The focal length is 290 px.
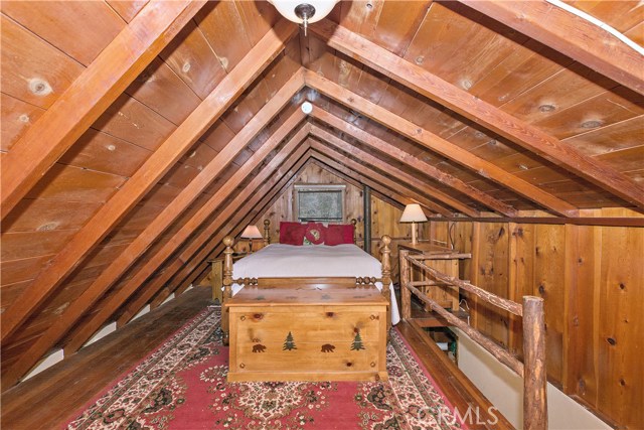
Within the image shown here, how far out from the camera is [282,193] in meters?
5.07

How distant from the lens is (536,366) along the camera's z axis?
1.31 m

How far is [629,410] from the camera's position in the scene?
163 cm

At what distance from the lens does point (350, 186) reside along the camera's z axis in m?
5.08

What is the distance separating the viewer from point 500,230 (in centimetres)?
292

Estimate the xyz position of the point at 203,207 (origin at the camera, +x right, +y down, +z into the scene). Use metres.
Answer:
(-1.00, -0.06, 2.45)

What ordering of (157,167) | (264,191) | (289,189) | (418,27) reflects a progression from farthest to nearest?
(289,189) → (264,191) → (157,167) → (418,27)

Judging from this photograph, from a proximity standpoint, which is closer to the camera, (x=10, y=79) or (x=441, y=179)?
(x=10, y=79)

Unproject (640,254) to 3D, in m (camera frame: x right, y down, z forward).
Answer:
(1.77, 0.22, 1.61)

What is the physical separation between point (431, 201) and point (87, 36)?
3.68 metres

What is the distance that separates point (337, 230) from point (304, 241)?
516 millimetres

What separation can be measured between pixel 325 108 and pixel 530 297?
219 centimetres

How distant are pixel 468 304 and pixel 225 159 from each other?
3.11m

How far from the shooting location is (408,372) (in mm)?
2105

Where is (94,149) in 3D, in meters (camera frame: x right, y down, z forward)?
(-0.99, -0.28, 1.26)

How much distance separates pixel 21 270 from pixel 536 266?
11.2 ft

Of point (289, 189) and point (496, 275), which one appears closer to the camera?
point (496, 275)

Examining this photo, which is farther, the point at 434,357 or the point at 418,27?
the point at 434,357

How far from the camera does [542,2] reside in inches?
35.7

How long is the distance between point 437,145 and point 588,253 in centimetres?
123

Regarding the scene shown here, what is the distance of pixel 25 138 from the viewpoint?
38.1 inches

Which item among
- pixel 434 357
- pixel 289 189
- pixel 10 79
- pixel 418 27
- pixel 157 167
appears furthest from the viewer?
pixel 289 189

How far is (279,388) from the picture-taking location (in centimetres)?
193
